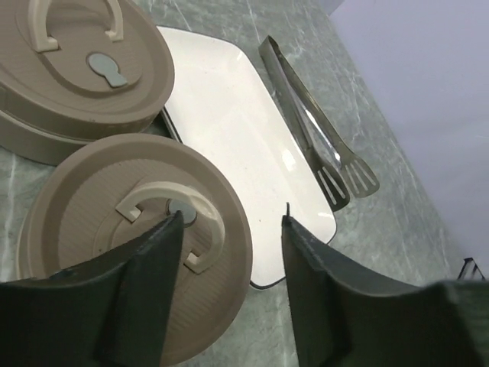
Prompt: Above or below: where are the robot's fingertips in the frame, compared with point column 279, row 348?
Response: above

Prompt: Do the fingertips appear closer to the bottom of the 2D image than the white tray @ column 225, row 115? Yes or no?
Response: yes

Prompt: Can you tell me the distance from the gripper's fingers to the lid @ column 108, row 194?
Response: roughly 0.061 m

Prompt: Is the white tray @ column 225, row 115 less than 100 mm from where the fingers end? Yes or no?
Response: no

